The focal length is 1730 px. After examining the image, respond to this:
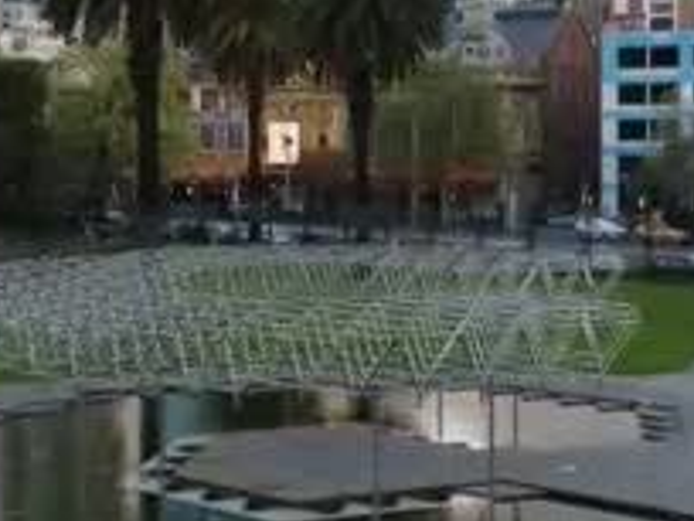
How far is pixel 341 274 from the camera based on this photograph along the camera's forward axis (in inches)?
1868

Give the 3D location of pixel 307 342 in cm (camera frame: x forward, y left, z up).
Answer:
(2969, 67, -138)

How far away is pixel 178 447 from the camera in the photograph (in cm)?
2583

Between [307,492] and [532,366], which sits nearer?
[307,492]

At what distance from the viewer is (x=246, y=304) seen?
32.3m

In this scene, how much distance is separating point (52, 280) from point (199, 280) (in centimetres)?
1393

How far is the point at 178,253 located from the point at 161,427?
18429 mm

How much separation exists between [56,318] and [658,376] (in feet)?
43.0

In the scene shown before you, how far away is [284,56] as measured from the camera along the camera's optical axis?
76344 millimetres

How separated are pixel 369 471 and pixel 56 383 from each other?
1018cm

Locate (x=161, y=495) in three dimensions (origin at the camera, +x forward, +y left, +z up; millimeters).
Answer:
(22349, 2369, -2983)

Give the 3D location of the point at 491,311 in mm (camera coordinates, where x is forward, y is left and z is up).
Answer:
(27694, -2294, -802)

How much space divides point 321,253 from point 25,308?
21.1m

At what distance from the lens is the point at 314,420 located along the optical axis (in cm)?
2927

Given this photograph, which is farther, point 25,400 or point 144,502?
point 25,400

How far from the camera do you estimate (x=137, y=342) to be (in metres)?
28.0

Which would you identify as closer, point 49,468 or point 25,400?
point 49,468

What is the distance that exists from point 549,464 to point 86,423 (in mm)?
8166

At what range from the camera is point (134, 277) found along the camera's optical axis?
3350 cm

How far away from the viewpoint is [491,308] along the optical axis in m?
27.7

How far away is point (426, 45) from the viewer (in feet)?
226
